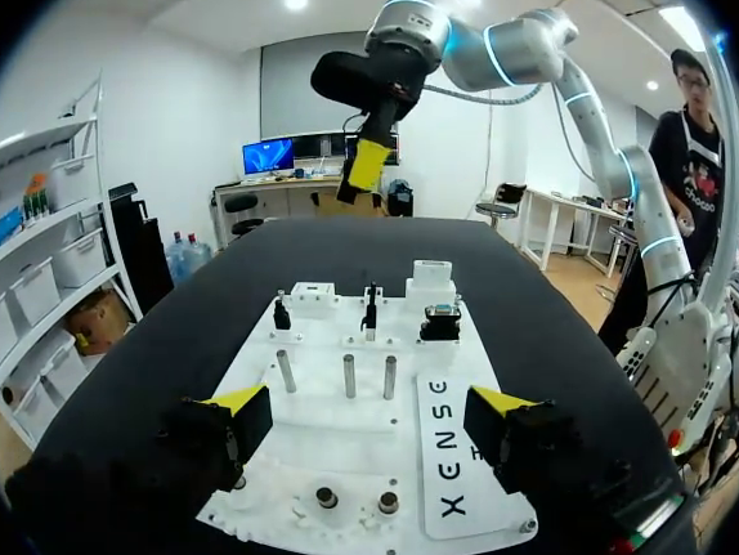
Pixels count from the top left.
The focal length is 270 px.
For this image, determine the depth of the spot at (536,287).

Roughly 39.0 centimetres.

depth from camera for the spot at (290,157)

Roughly 273.8 centimetres.

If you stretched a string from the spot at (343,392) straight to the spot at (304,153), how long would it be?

Looks like 316.7 centimetres.

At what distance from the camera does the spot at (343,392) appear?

It's about 20.6 centimetres away.

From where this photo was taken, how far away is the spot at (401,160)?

Roughly 286.1 centimetres.

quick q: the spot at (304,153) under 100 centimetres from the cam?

no

